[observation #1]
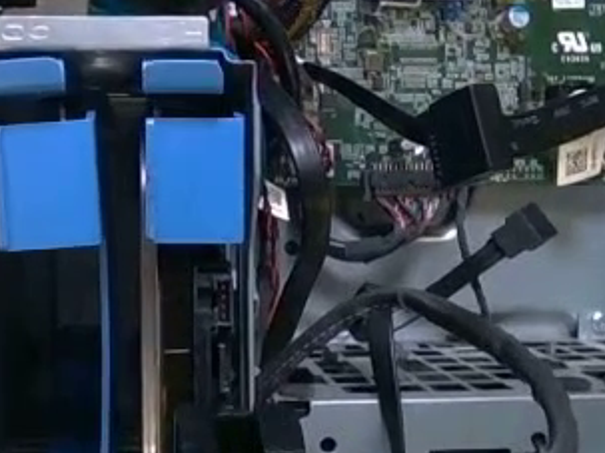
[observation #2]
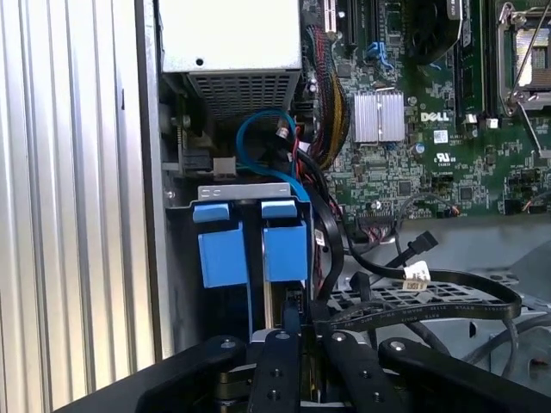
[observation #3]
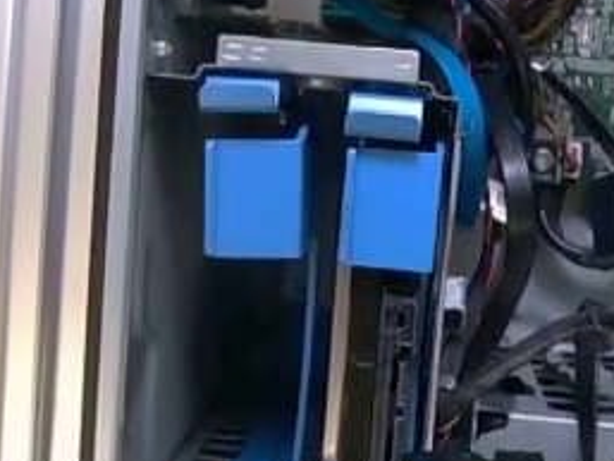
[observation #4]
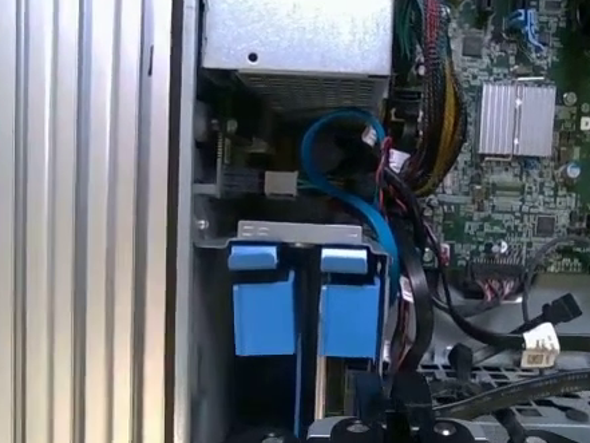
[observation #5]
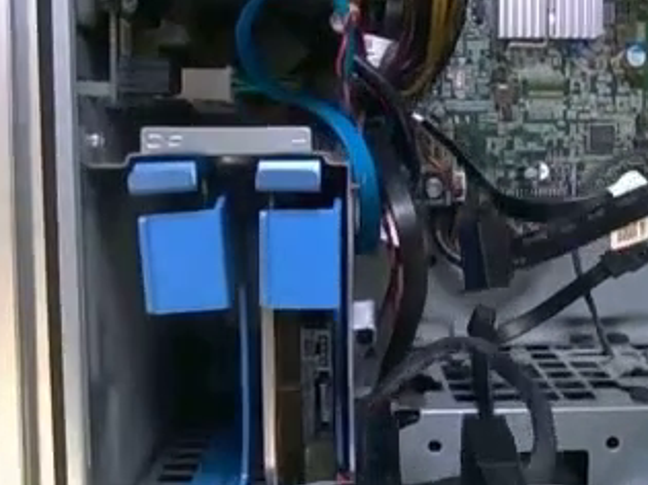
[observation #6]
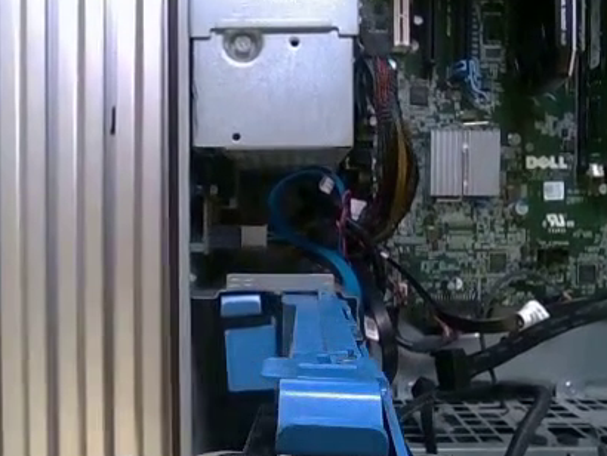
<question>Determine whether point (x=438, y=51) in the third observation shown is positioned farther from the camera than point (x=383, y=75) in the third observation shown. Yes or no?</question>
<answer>yes</answer>
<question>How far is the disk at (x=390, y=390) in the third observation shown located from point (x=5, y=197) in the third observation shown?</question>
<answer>They're about 21.6 centimetres apart.</answer>
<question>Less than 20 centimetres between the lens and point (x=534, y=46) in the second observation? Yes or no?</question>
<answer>no</answer>
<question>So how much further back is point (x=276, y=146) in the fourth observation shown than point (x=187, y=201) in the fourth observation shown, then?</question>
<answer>Something like 7.4 centimetres.</answer>
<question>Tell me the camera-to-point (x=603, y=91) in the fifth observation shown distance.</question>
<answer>Maybe 33.6 centimetres.</answer>
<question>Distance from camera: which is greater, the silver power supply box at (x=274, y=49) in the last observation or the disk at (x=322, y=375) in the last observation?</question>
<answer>The silver power supply box is more distant.</answer>
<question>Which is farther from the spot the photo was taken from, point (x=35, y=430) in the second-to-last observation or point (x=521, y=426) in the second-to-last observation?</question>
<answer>Point (x=35, y=430) in the second-to-last observation is the more distant one.</answer>
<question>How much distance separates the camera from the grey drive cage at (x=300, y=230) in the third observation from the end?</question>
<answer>Its depth is about 18.8 centimetres.</answer>
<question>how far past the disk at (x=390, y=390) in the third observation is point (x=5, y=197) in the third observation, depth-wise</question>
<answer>Around 16.1 centimetres deeper.</answer>
